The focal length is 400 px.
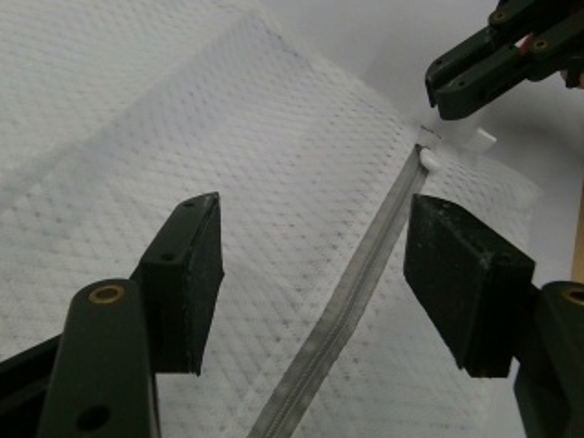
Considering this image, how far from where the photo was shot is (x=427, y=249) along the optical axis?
0.319 feet

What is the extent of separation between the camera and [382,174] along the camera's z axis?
216 millimetres

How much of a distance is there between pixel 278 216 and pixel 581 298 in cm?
12.6

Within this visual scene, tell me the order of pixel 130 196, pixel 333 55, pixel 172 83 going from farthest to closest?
pixel 333 55 > pixel 172 83 > pixel 130 196

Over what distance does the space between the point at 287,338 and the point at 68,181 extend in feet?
0.354

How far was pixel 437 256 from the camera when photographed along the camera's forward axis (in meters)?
0.093

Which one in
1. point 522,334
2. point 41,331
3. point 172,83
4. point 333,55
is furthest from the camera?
point 333,55

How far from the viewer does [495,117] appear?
0.279 metres

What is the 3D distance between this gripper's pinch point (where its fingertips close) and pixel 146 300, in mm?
52

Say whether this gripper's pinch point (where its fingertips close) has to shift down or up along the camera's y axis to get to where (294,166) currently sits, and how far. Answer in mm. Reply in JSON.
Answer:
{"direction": "up", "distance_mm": 28}

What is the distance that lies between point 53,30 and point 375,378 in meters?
0.217

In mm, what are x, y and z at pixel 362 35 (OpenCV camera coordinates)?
(47, -124, 268)

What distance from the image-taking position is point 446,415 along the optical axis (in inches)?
6.63

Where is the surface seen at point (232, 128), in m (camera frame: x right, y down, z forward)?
(-0.030, -0.045, 0.197)

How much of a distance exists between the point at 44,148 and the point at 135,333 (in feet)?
0.434

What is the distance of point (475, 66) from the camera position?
0.194 meters

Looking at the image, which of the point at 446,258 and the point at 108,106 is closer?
the point at 446,258

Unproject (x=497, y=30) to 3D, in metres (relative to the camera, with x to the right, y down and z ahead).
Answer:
(0.102, -0.094, 0.199)

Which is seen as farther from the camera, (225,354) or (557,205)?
(557,205)

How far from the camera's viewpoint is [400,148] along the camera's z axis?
229mm

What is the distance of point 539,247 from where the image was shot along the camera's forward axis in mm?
236

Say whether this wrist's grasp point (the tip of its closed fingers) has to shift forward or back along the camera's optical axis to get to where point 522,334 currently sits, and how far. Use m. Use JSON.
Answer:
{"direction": "back", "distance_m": 0.036}

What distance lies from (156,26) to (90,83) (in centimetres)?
5.4

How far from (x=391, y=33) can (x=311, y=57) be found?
0.078 meters

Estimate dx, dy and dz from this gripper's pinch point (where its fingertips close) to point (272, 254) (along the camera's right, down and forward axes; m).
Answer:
(-0.014, 0.013, 0.060)

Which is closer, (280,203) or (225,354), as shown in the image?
(225,354)

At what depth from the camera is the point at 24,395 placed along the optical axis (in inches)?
2.38
